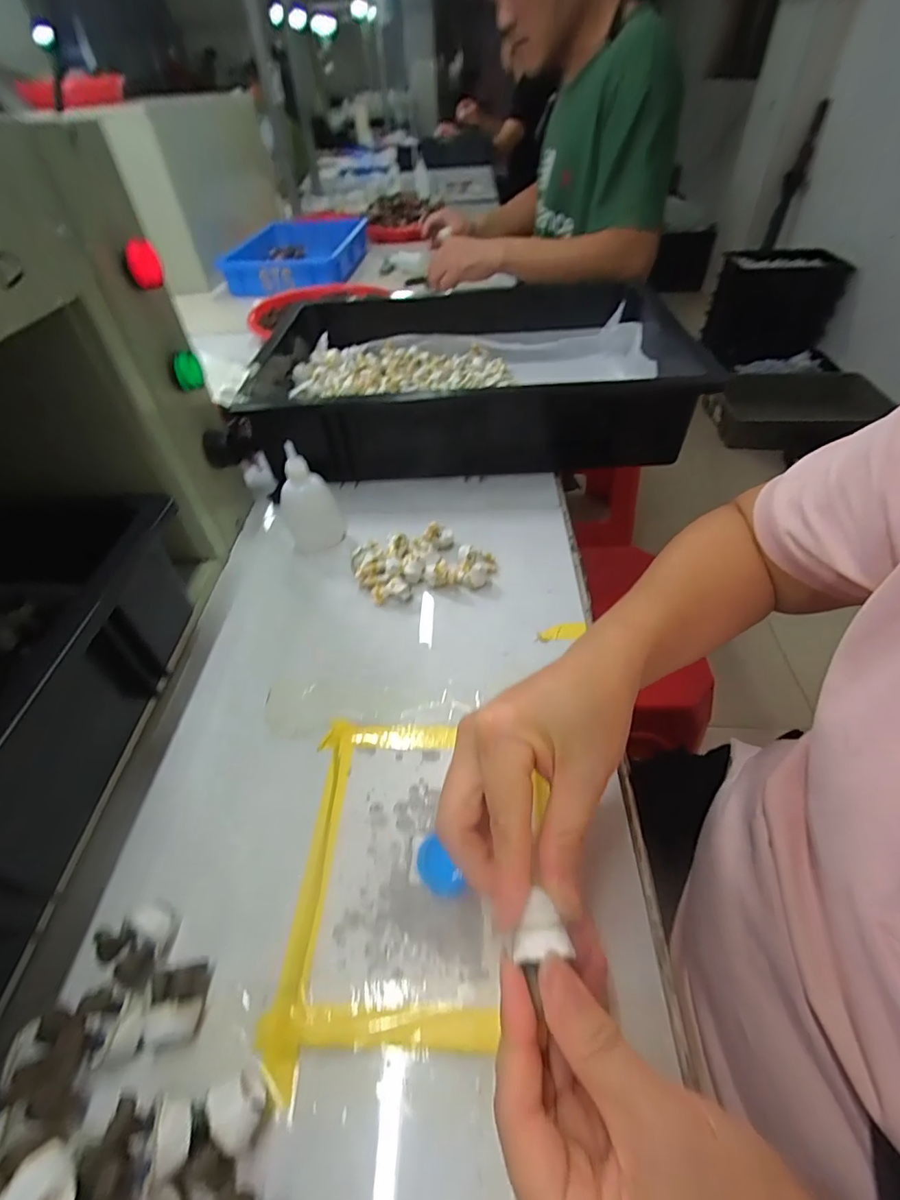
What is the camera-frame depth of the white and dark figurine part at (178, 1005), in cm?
21.3
